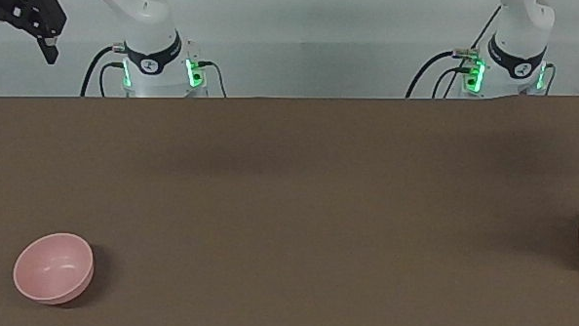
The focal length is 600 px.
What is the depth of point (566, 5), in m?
1.821
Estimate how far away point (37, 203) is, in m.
1.075
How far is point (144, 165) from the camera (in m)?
1.135
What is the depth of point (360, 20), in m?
1.857
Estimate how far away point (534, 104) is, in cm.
122.9
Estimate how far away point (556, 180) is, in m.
1.112
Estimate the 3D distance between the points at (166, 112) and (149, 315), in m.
0.452
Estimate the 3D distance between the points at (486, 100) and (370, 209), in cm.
50.5
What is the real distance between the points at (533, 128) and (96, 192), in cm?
85.1
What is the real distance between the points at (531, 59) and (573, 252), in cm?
48.8
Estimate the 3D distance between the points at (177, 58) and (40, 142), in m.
0.353
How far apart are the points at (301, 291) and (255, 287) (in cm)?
7.6
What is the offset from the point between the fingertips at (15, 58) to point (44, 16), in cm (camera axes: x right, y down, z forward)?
6.5, -2.9, -6.4
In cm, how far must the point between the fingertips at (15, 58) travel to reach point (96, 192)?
41.2
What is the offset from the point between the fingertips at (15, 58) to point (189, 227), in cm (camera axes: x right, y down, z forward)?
13.3, 21.3, 33.5
